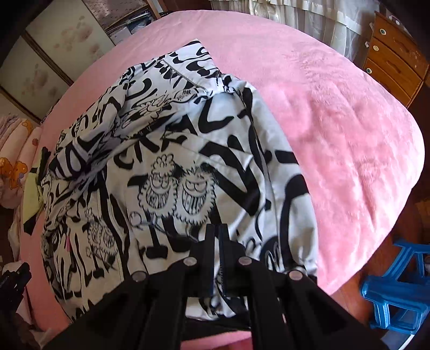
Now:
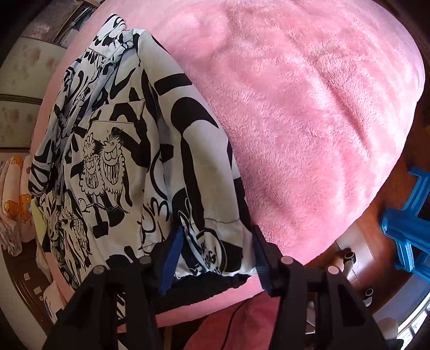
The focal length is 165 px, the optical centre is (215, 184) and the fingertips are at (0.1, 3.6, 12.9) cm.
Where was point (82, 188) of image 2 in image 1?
[141, 203]
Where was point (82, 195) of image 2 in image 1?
[138, 210]
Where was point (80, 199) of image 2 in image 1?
[135, 212]
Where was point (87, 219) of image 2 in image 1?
[137, 235]
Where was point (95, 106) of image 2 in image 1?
[172, 128]
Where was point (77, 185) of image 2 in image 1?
[135, 197]
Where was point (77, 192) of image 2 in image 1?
[132, 204]
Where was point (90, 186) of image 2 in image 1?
[151, 204]
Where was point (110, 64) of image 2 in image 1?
[204, 97]
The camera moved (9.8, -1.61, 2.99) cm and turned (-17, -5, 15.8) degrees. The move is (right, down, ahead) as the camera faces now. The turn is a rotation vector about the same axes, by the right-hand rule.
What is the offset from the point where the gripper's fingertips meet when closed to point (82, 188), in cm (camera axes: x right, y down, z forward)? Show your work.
In image 1: (141, 203)
Lens distortion: too large to triangulate
Estimated depth ≈ 16.2 cm
Right of the camera ≈ -17.1 cm
Down from the camera ≈ 0.4 cm
From the fingertips = (right, down, depth) - fingertips = (-17.1, 0.4, 16.2) - (0.1, 3.6, 12.9) = (-17.2, -3.2, 3.3) cm
Between the fingers? no
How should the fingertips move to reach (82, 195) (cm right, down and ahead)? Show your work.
In image 1: (138, 210)
Lens distortion: too large to triangulate
Estimated depth ≈ 16.1 cm
Right of the camera ≈ -17.2 cm
Down from the camera ≈ 1.4 cm
From the fingertips = (right, down, depth) - fingertips = (-17.2, 1.4, 16.1) - (0.1, 3.6, 12.9) = (-17.3, -2.2, 3.2) cm
Between the fingers? no
